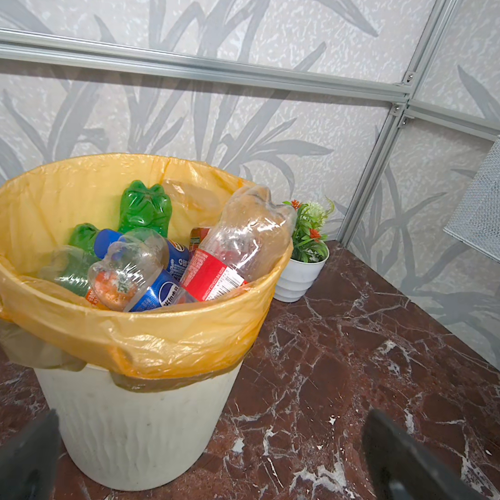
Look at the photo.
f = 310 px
how far forward along the gripper's pointing direction is the blue label at pixel (x=158, y=296) relative to the finger tips
Give it in cm. Answer in JSON.
=> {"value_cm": 16.0}
Does reaching the green bottle at pixel (x=146, y=203) mean moving the hand left or right? Answer in JSON.
=> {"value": "left"}
Where does the blue label at pixel (x=158, y=296) sit, left or right, with respect to the gripper? Answer in JSON.
=> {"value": "left"}
How far back from the lens is the green bottle at pixel (x=146, y=203) (cm)? Answer in JSON.
=> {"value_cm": 36.5}
